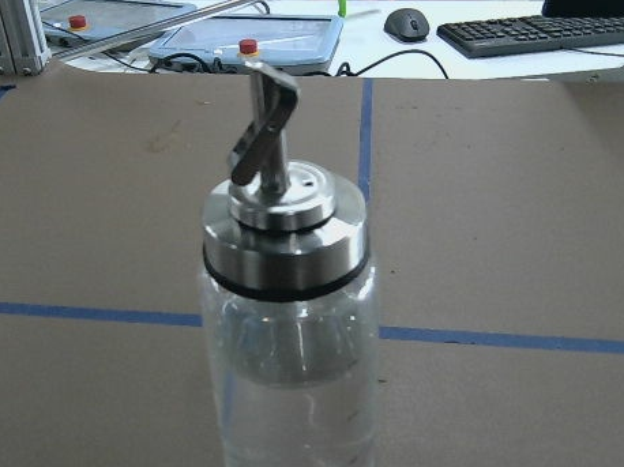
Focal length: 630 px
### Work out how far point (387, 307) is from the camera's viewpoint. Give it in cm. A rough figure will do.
Roughly 40 centimetres.

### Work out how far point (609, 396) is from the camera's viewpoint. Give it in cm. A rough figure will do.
Roughly 34 centimetres.

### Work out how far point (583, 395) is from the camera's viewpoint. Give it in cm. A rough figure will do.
Roughly 34 centimetres.

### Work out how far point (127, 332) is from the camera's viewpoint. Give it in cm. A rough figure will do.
Roughly 38 centimetres.

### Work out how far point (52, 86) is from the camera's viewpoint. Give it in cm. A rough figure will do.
Roughly 68 centimetres.

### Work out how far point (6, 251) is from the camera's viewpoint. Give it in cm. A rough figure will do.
Roughly 44 centimetres.

